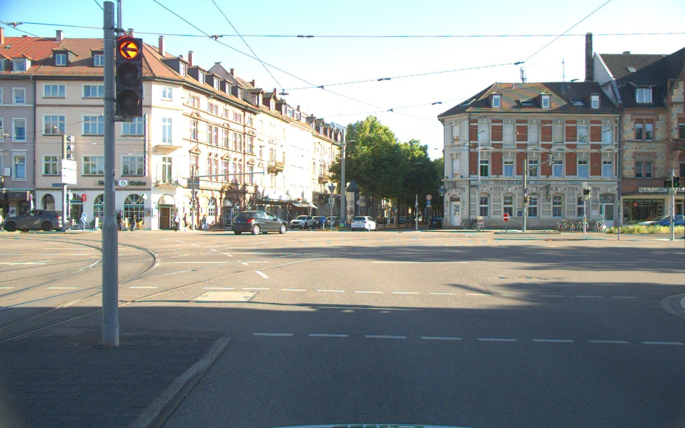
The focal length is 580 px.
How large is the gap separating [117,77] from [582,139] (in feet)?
193

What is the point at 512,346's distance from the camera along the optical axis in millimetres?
6763

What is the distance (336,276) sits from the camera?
12944mm

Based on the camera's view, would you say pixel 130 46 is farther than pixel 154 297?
No

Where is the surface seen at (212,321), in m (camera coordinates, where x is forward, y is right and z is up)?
(7.61, -1.79, -1.40)

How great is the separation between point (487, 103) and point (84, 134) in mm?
40674

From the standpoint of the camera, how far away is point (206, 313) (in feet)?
26.7

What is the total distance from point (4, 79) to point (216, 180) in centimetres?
2291

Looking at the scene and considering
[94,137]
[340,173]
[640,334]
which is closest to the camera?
[640,334]

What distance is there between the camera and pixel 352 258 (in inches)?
696

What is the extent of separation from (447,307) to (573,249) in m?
15.3

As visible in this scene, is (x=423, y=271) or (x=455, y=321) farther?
(x=423, y=271)

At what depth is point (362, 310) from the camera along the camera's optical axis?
878cm

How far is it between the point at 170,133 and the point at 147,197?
669 centimetres

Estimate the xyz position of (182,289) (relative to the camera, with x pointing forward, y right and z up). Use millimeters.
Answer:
(10552, -3041, -1380)

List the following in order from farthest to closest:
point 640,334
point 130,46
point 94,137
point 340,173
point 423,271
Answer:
1. point 340,173
2. point 94,137
3. point 423,271
4. point 640,334
5. point 130,46

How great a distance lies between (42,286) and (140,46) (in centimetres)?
664

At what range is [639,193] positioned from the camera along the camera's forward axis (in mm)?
56124

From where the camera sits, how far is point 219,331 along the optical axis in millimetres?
7017

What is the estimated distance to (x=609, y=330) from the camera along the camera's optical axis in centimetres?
765

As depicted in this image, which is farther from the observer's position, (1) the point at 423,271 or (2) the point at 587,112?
(2) the point at 587,112

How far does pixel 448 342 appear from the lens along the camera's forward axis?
679 centimetres

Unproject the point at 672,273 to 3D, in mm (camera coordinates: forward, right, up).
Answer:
(14647, 8248, -1530)
